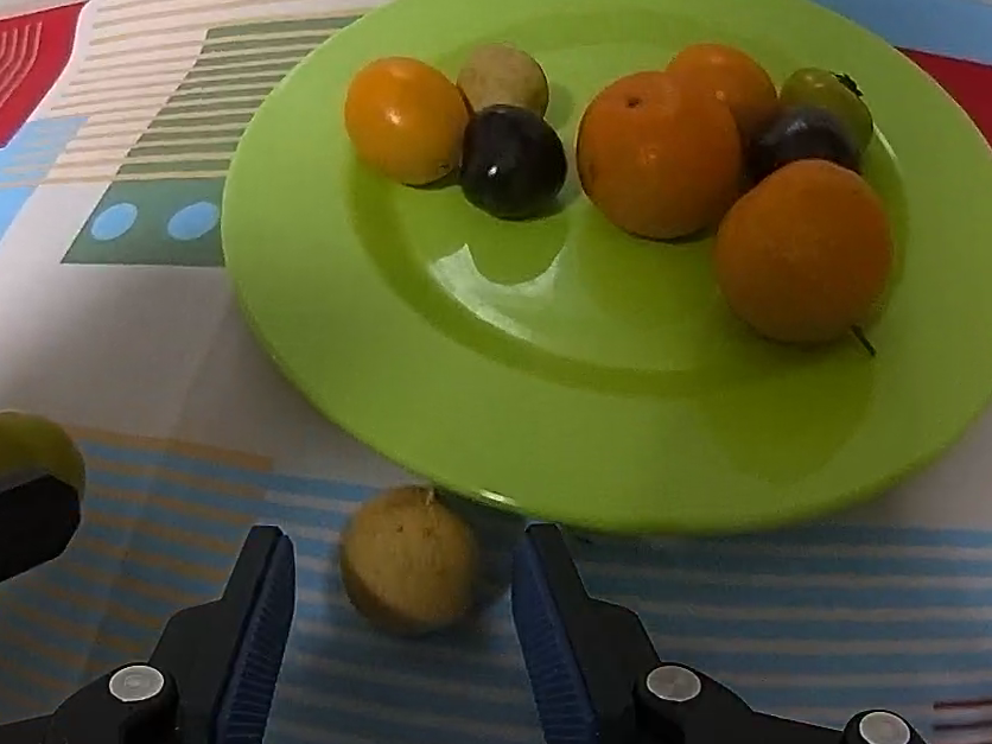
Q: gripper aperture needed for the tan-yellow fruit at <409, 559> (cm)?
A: 2.5 cm
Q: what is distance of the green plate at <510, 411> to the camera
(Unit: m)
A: 0.142 m
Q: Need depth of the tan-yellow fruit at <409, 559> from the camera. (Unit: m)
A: 0.118 m
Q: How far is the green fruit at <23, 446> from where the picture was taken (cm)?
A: 12.7 cm
